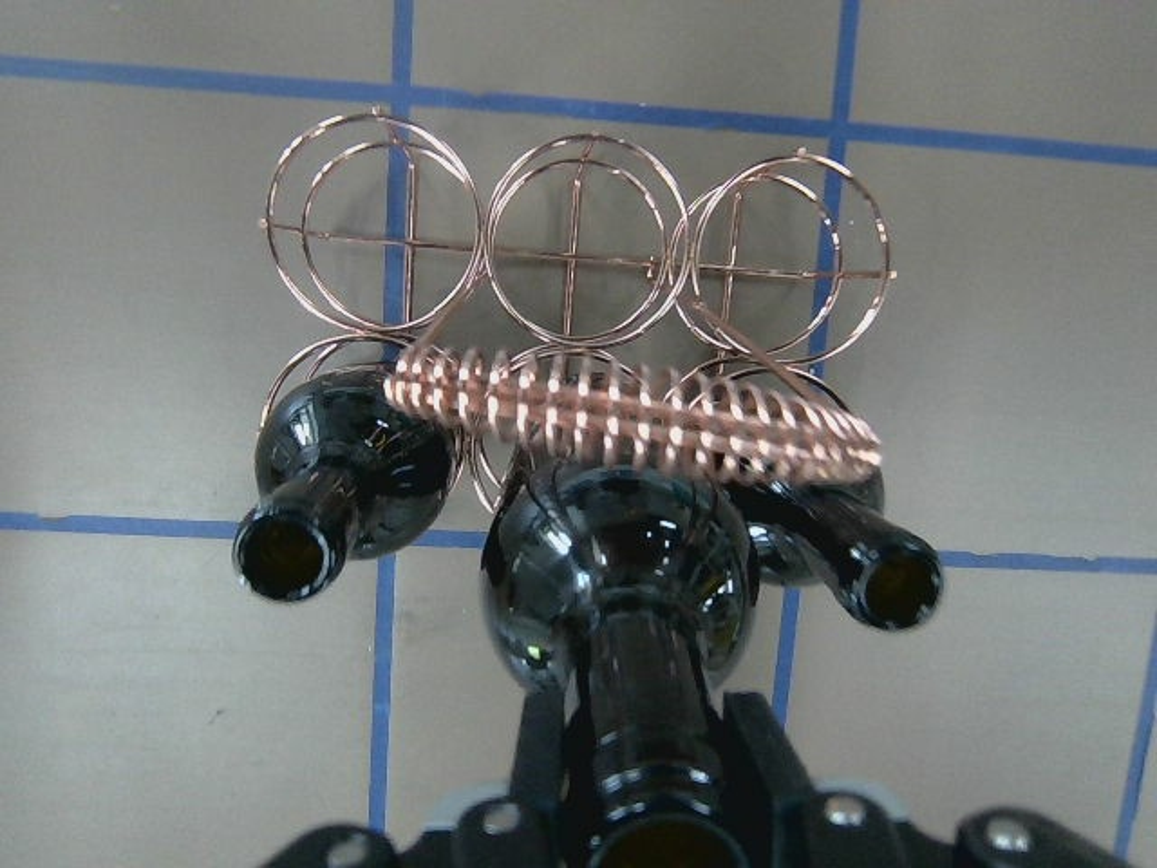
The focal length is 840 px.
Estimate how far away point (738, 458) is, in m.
0.168
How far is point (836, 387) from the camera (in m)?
0.477
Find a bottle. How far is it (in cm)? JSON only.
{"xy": [355, 478], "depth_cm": 25.7}
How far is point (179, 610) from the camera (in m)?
0.471
